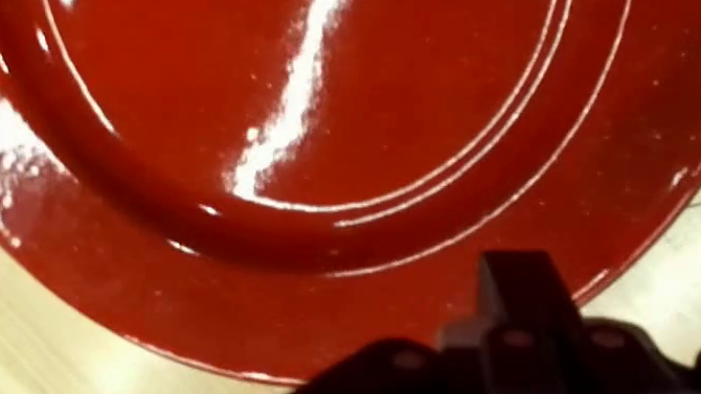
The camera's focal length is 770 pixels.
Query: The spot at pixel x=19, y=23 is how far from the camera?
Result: 244 mm
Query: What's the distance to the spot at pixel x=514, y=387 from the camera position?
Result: 104 mm
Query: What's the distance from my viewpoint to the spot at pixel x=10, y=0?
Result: 242 mm
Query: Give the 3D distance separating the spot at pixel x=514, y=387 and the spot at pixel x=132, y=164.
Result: 178 mm
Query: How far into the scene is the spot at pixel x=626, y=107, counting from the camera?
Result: 198 mm
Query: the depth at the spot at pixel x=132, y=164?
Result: 252 mm
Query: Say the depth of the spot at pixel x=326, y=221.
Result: 239 mm
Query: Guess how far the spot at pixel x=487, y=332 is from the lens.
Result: 128 mm
